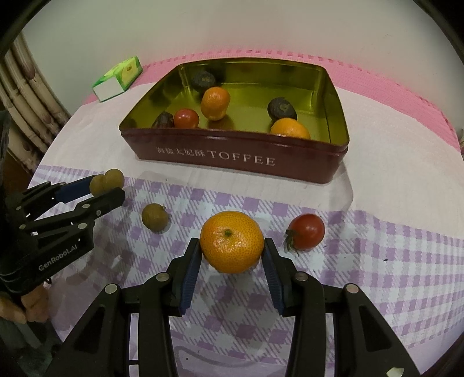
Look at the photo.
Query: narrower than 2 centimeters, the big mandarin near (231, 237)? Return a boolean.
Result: false
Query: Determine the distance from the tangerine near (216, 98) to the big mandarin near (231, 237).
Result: ~15.8 centimeters
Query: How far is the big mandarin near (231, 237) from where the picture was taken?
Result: ~10.2 centimeters
